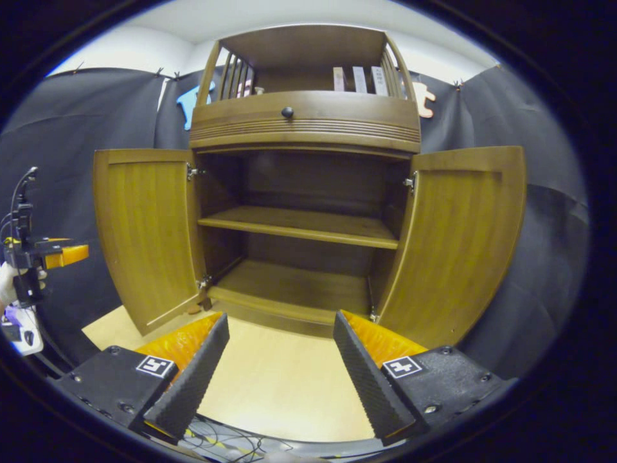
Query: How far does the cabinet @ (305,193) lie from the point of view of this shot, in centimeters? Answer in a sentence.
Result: The cabinet @ (305,193) has a depth from the camera of 79.1 cm.
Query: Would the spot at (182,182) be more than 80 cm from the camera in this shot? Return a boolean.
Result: False
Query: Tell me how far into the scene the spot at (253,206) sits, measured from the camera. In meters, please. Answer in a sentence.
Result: Measured from the camera, the spot at (253,206) is 0.775 m away.
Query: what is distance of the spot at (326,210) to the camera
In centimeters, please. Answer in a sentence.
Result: The z-distance from the camera to the spot at (326,210) is 79.6 cm.
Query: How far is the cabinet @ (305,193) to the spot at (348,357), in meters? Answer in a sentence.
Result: The cabinet @ (305,193) and the spot at (348,357) sit about 0.734 m from each other.
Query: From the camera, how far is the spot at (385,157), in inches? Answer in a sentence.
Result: Looking through the camera, the spot at (385,157) is about 16.5 in away.
